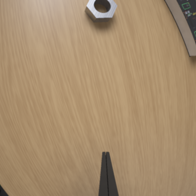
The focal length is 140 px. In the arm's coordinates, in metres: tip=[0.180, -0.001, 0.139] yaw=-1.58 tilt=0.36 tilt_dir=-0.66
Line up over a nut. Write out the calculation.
Nut: pixel (99, 16)
Going straight down, the gripper lands at: (89, 122)
Gap right in the picture ~ 0.008 m
Gap up in the picture ~ 0.153 m
Picture right, in the arm's axes = (cos(yaw), sin(yaw)) = (cos(-1.58), sin(-1.58)) = (-0.009, -1.000)
Picture up, in the arm's axes = (-sin(yaw), cos(yaw)) = (1.000, -0.009)
Move = gap right * picture right + gap up * picture up = 0.008 * (-0.009, -1.000) + 0.153 * (1.000, -0.009) = (0.153, -0.009) m
Goal = tip + move = (0.180, -0.001) + (0.153, -0.009) = (0.333, -0.010) m
Length of the move = sqrt(0.153**2 + (-0.009)**2) = 0.153 m
Lined up to begin with (within 0.02 m)? 0.153 >= 0.02, so no
